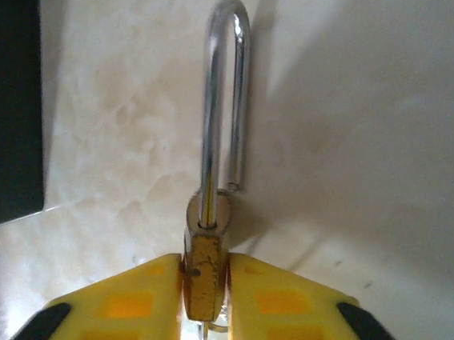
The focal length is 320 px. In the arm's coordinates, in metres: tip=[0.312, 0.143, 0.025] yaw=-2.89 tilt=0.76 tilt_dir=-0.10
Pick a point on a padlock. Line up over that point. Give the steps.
Padlock: at (210, 224)
Spot straight below the gripper: (234, 250)
Error right in the image ≈ 0.007 m (measured parallel to the ground, though from here the point appears left of the landing spot)
Error up in the image ≈ 0.019 m
Image right, in the arm's axes = (cos(yaw), sin(yaw)) = (cos(-2.89), sin(-2.89)) = (-0.969, -0.249)
Image up, in the arm's axes = (-sin(yaw), cos(yaw)) = (0.249, -0.969)
Move = error right · image right + error up · image up = 0.007 · (-0.969, -0.249) + 0.019 · (0.249, -0.969) = (-0.002, -0.020) m
New position = tip + move = (0.312, 0.143) + (-0.002, -0.020) = (0.310, 0.123) m
Distance to move = √((-0.002)² + (-0.020)²) = 0.02010 m
Lined up already (within 0.02 m)? 0.02010 ≥ 0.02, so no
